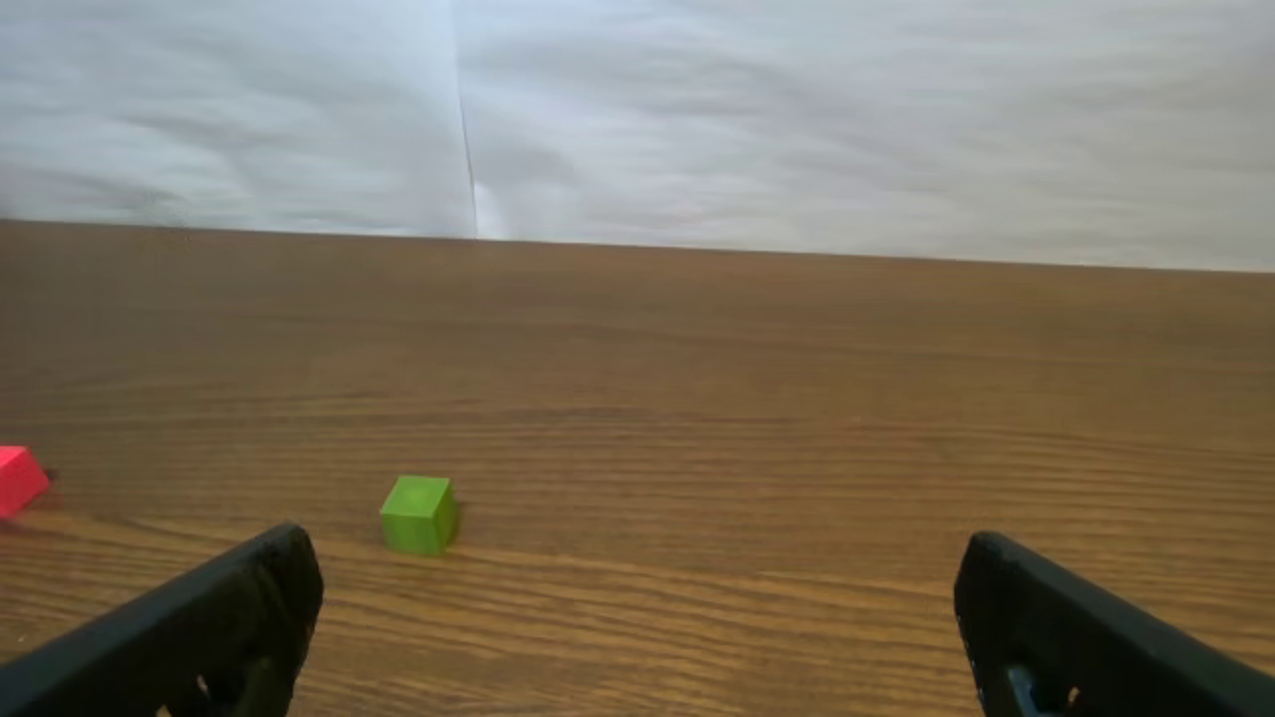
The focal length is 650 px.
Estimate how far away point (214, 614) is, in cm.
7.5
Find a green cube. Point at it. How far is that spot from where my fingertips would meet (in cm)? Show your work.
Where the fingertips would meet: pixel (640, 558), depth ≈ 9.8 cm
Green cube: pixel (419, 512), depth ≈ 30.6 cm
Forward = object depth - fingertip depth = 30.6 - 9.8 = 20.8 cm
Right of the fingertips ≈ -10.3 cm
Down from the fingertips ≈ 4.0 cm
Distance = √(forward² + right² + down²) = √(20.8² + (-10.3)² + 4.0²) = 23.6 cm
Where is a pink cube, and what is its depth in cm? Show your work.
Position in the image: (16, 480)
Edges: (24, 447), (24, 506)
Span in pixels = 506 - 447 = 59 px
Physical span ≈ 3.2 cm
Distance = focal length × physical span / span in pixels = 650 × 3.2 / 59 = 35.3 cm
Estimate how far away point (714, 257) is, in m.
0.613
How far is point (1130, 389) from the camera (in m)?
0.435
